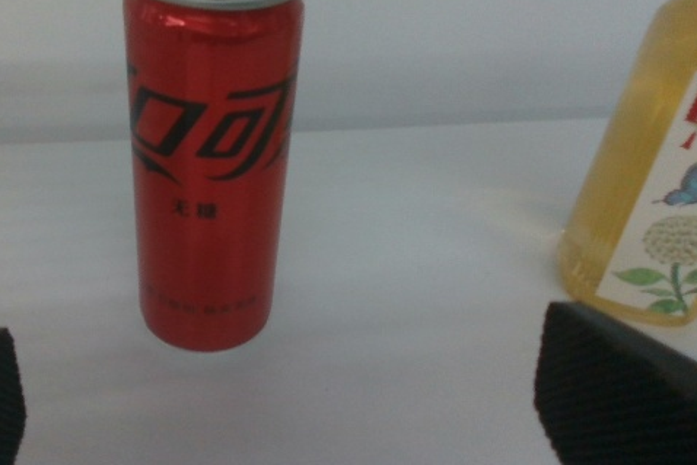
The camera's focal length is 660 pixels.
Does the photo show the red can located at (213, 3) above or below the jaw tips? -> above
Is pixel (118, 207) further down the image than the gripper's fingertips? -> no
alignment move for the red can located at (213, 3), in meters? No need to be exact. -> 0.01m to the left, then 0.05m up
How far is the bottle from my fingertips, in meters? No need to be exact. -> approximately 0.22m
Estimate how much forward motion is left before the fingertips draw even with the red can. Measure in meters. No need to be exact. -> approximately 0.09m
